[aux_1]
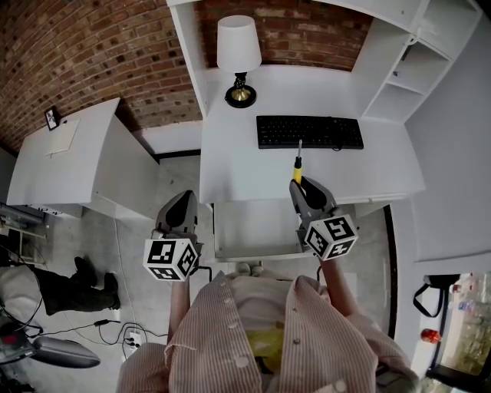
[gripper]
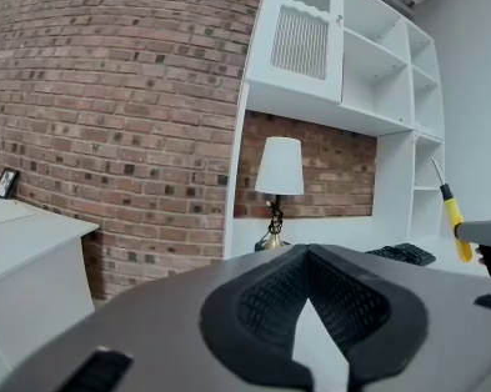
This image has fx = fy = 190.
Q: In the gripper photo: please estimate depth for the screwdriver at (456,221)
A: 15.5 cm
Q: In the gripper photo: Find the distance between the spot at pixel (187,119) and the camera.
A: 74.1 cm
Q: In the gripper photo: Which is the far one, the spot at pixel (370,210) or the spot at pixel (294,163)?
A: the spot at pixel (370,210)
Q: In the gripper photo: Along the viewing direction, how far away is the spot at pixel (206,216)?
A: 81.2 cm
